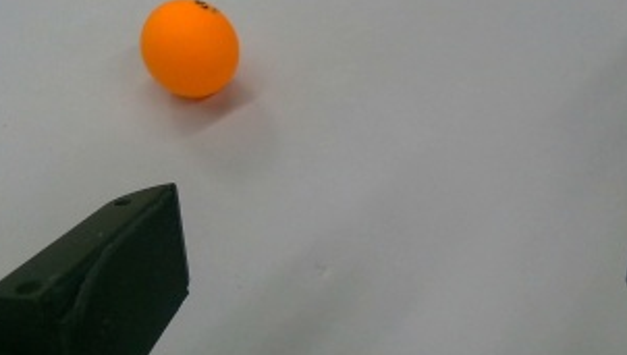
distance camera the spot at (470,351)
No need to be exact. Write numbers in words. sixteen centimetres
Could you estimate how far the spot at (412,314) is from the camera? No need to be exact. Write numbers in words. sixteen centimetres
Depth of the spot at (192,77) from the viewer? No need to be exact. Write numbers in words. nineteen centimetres
